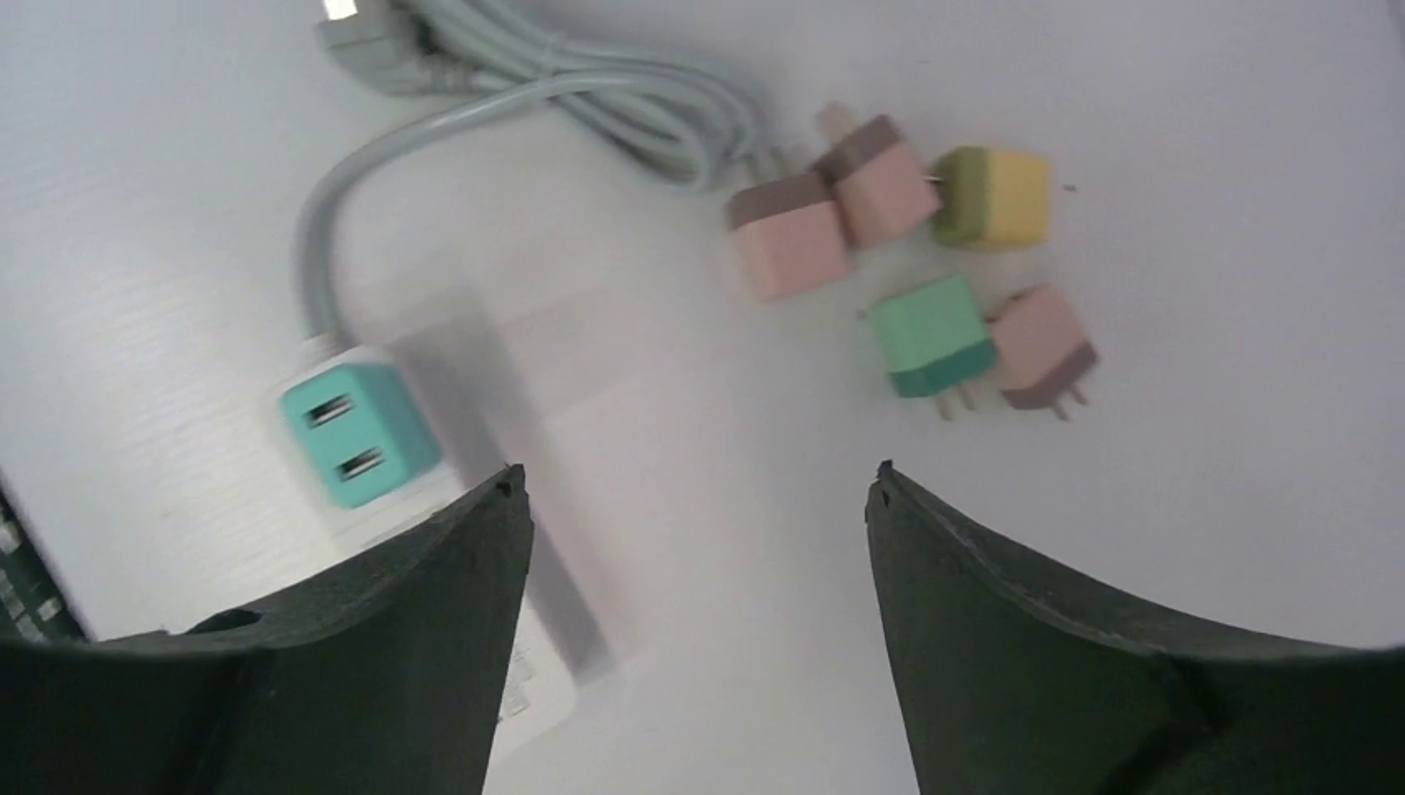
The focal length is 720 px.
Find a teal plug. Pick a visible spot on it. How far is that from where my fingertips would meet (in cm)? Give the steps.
Where the fingertips would meet: pixel (700, 479), depth ≈ 14.9 cm
Teal plug: pixel (358, 426), depth ≈ 20.9 cm
Ahead = object depth - fingertip depth = 20.9 - 14.9 = 6.0 cm
Right of the fingertips ≈ -10.1 cm
Down from the fingertips ≈ -0.8 cm
Total distance = √(ahead² + right² + down²) = √(6.0² + (-10.1)² + (-0.8)²) = 11.8 cm
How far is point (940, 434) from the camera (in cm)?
33.6
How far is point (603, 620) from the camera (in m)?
0.30
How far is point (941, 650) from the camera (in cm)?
10.3
